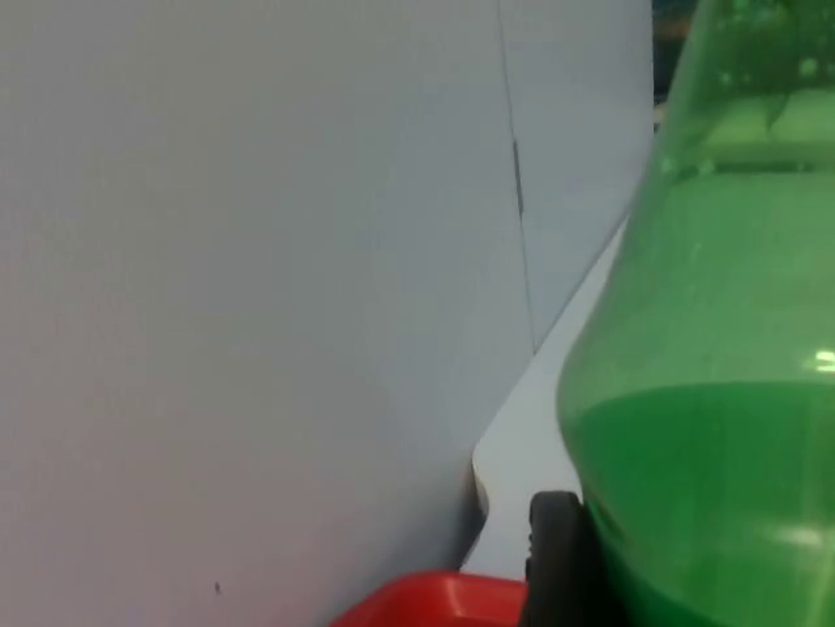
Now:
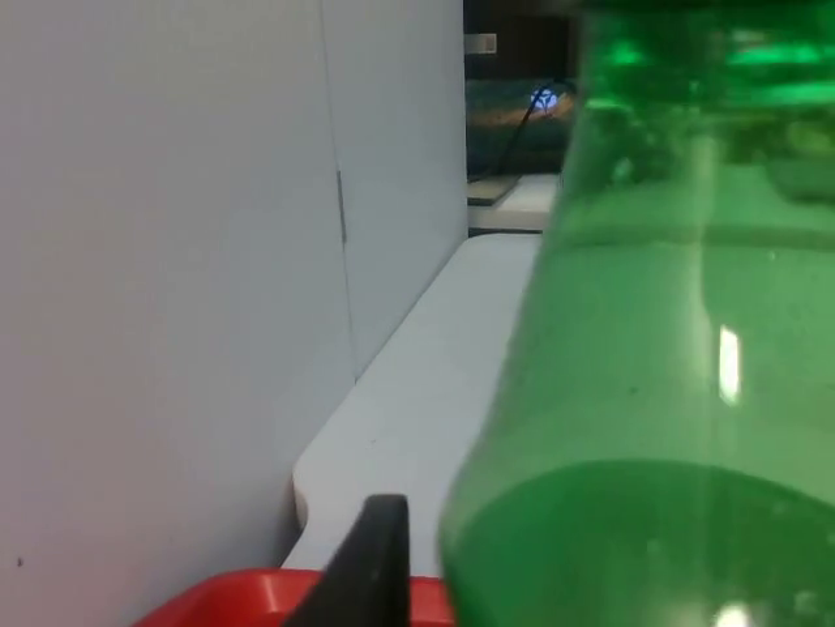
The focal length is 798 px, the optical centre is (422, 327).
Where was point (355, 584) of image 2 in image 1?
on the gripper
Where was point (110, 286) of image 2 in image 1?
[289, 311]
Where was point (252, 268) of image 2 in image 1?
[425, 261]
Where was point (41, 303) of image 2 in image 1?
[225, 342]
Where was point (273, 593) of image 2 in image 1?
[456, 597]
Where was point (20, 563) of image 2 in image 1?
[217, 588]
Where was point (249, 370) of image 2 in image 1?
[425, 363]
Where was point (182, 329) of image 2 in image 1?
[358, 338]
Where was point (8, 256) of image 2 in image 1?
[193, 304]
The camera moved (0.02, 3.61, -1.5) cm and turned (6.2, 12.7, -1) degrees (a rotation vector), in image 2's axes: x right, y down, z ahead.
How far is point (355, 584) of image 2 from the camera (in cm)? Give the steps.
Same point in image 1: it moves with the camera, so can't triangulate
Estimated depth ~ 8.8 cm
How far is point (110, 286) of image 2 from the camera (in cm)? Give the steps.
Same point in image 1: (289, 311)
Lens distortion: small
With the camera's turn undone = (289, 311) rotated by (-6.2, -12.7, 1) degrees = (95, 396)
Shift in y = 396 - 286 = 110 px
Pixels from centre = 396 - 327 = 69 px
Depth = (focal length * move down - pixels from centre * move ahead) / shift = (798 * 3.61 - 69 * (-1.5)) / 110 = (2880.78 - (-103.5)) / 110 = 2984.28 / 110 = 27.1 cm
